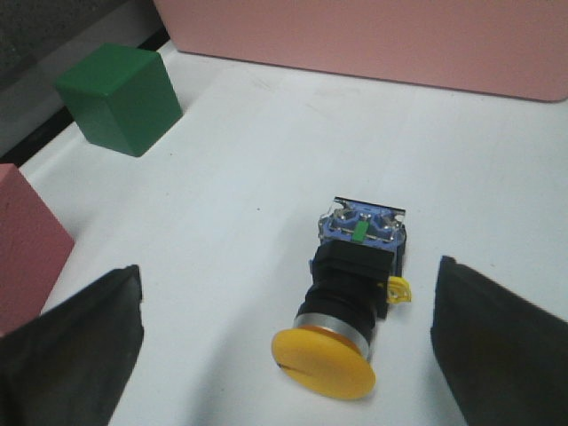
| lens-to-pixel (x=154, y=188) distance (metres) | 0.265 |
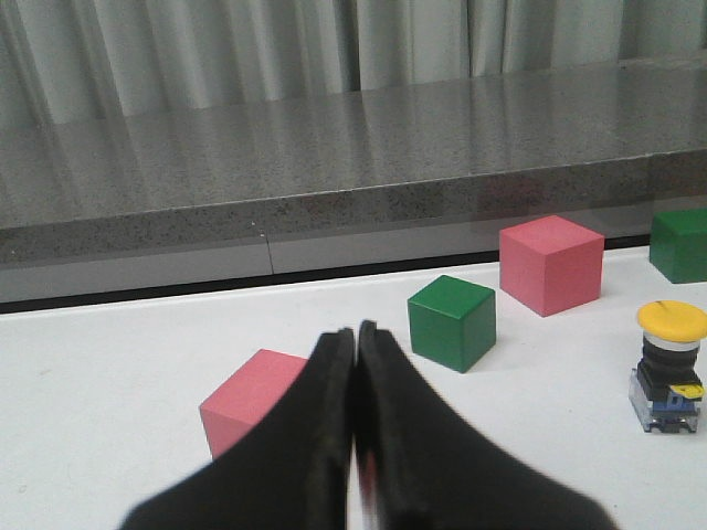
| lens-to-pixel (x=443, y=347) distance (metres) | 0.409 |
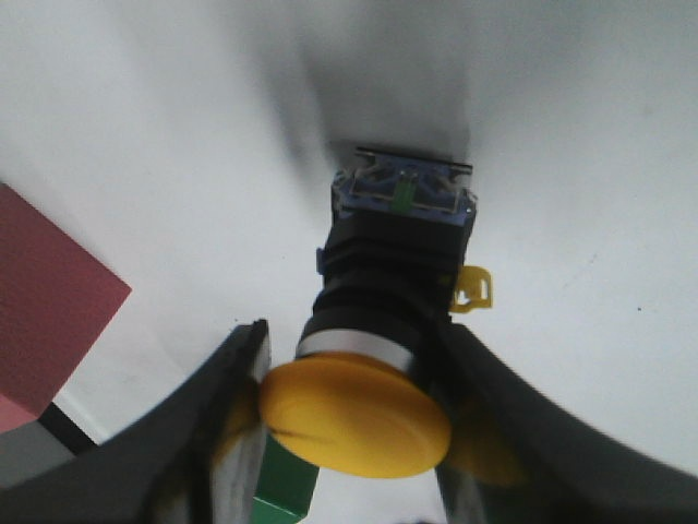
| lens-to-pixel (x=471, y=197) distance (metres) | 0.124 |
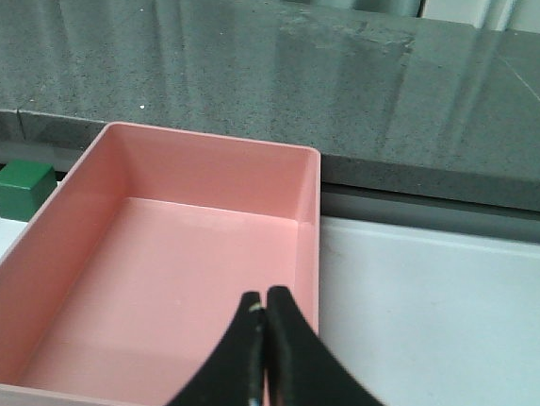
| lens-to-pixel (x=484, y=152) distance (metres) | 0.571 |
